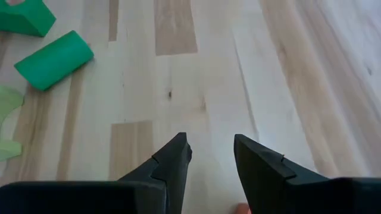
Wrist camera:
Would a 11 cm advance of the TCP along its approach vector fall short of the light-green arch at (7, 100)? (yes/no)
no
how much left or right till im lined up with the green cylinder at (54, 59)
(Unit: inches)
left by 5.5 in
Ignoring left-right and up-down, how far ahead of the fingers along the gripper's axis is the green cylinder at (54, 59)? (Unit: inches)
3.4 in
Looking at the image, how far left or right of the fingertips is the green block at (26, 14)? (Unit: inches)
left by 7.1 in
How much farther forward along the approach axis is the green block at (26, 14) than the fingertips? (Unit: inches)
4.7 in
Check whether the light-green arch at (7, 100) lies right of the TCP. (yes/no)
no
